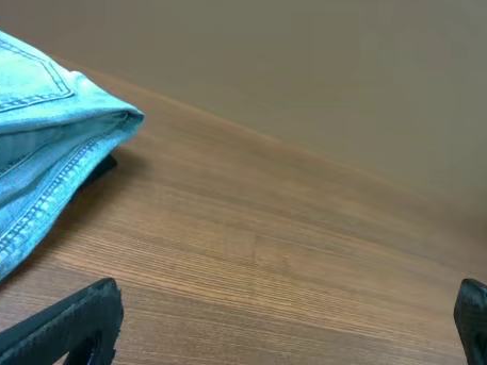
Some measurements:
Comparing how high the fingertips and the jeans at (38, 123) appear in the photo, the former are lower.
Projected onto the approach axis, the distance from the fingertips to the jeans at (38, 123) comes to 18.2 cm.
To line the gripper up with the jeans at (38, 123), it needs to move 19.4 cm left.
